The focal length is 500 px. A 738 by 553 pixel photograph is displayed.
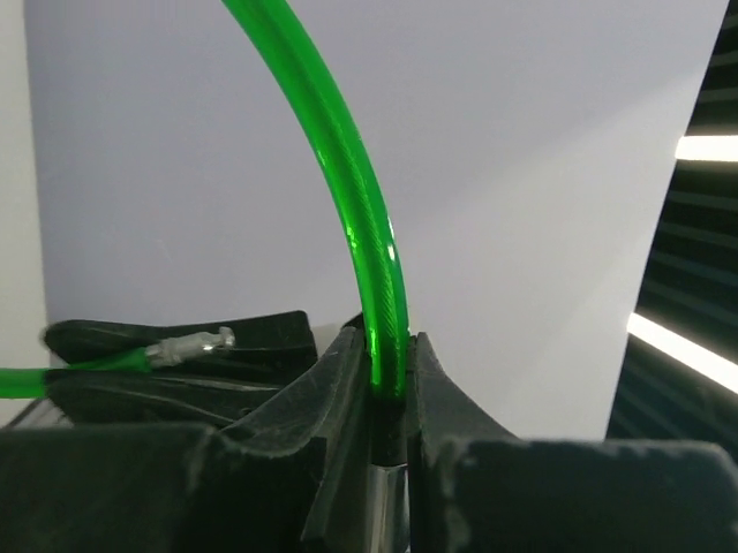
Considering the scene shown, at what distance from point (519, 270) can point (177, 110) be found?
0.555 meters

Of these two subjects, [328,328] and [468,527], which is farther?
[328,328]

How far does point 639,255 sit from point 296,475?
3.088ft

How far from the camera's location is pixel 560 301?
843 mm

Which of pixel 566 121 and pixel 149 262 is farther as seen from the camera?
pixel 566 121

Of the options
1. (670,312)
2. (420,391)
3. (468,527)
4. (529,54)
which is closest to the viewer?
(468,527)

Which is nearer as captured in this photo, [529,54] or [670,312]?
[529,54]

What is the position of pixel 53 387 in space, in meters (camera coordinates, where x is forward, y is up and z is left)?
(0.181, -0.039, 0.110)

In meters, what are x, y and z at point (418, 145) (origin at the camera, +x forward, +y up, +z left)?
(0.722, 0.189, -0.072)

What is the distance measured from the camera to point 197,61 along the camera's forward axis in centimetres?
64.2

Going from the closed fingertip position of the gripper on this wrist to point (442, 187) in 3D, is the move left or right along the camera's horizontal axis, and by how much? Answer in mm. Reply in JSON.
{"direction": "right", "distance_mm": 105}

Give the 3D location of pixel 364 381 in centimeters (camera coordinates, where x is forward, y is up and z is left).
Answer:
(10.1, -2.1, 0.1)

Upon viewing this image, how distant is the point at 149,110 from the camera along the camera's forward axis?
2.115ft

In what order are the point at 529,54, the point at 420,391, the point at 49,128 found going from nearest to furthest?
the point at 420,391 → the point at 49,128 → the point at 529,54

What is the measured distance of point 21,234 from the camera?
1.846 feet

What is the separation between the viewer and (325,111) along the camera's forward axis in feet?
0.357

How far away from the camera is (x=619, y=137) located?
780 millimetres

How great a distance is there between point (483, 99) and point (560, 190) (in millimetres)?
197

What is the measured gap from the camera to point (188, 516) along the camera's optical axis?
32 mm

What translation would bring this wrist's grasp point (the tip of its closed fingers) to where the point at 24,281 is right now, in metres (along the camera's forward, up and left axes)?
(0.424, 0.013, 0.384)

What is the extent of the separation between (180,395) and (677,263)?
2.886 meters

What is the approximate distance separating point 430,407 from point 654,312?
3055 mm

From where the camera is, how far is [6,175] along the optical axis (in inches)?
20.99

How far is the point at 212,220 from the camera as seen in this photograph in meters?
0.688

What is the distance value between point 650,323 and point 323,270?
2.582 metres

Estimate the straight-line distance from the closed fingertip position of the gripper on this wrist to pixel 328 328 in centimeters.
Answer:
60.9

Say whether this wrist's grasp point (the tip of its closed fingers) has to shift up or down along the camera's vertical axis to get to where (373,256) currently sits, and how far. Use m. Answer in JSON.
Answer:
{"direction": "up", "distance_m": 0.023}
